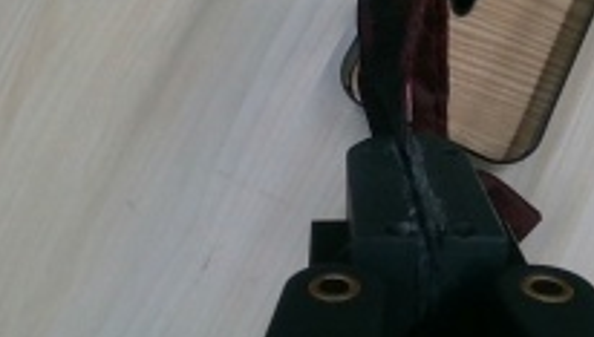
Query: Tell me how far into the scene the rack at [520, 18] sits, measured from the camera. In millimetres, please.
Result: 303 mm
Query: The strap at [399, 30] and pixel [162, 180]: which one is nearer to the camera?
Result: The strap at [399, 30]
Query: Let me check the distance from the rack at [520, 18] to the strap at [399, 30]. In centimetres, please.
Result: 22.0 cm
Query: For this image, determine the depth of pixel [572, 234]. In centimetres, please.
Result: 29.4 cm
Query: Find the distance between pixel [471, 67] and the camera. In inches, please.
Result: 12.0 in
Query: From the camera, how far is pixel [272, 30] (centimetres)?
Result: 33.7 cm
